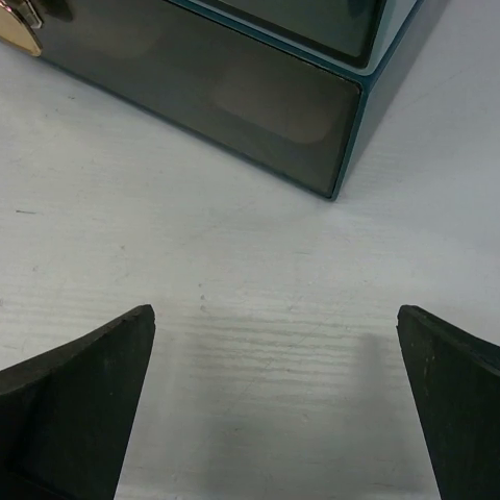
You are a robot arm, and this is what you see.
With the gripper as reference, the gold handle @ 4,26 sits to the left.
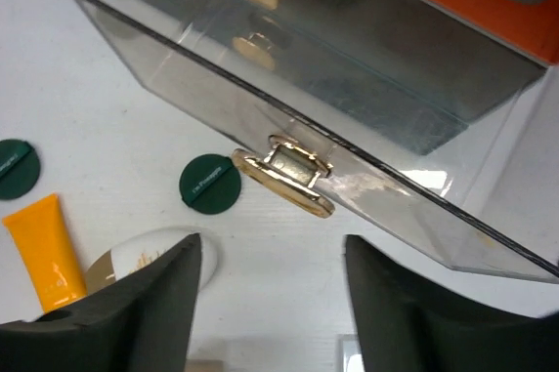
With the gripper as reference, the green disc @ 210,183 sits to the left.
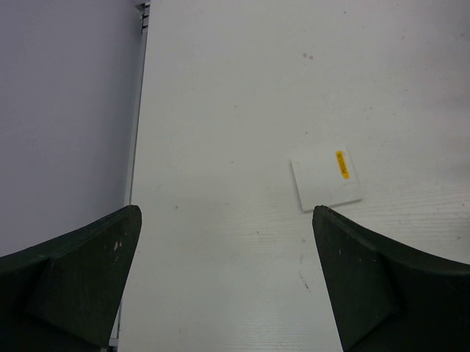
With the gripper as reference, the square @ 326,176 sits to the right.
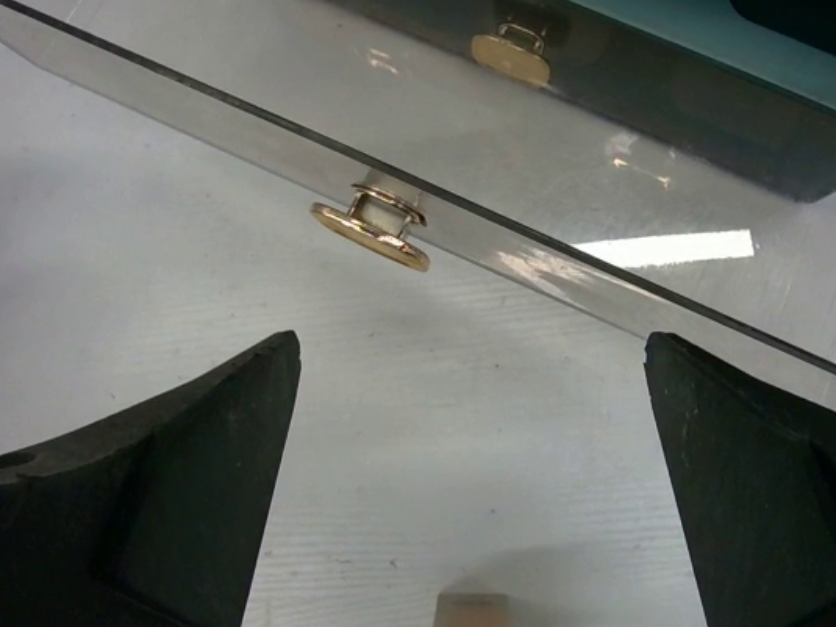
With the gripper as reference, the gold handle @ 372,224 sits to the left.
